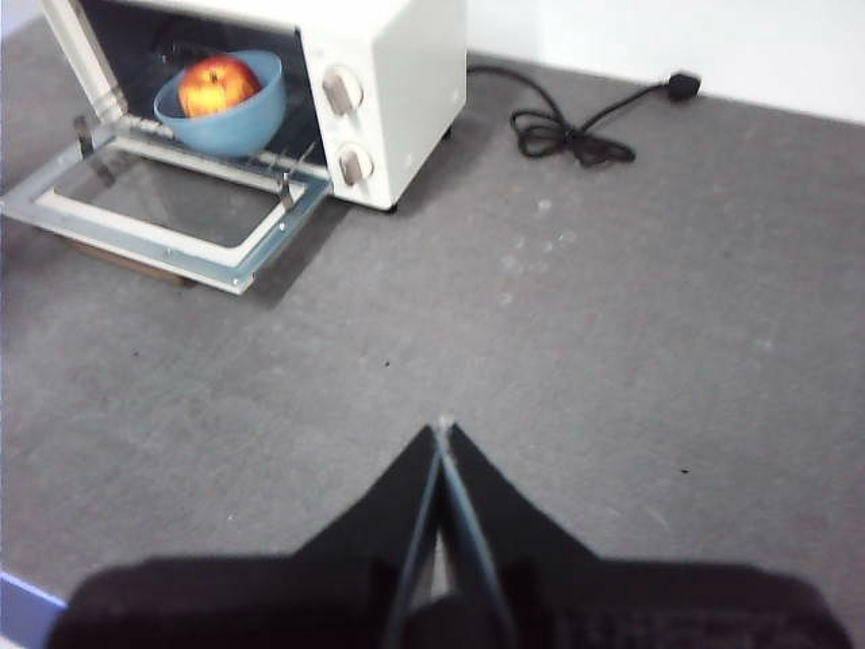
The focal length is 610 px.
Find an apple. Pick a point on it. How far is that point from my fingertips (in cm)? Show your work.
Where the fingertips would meet: pixel (448, 468), depth ≈ 12.3 cm
Apple: pixel (218, 84), depth ≈ 53.1 cm
Forward = object depth - fingertip depth = 53.1 - 12.3 = 40.8 cm
Right of the fingertips ≈ -19.6 cm
Down from the fingertips ≈ -23.6 cm
Total distance = √(forward² + right² + down²) = √(40.8² + (-19.6)² + (-23.6)²) = 51.0 cm
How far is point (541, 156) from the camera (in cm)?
69.3
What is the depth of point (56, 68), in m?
0.829
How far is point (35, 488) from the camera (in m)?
0.454
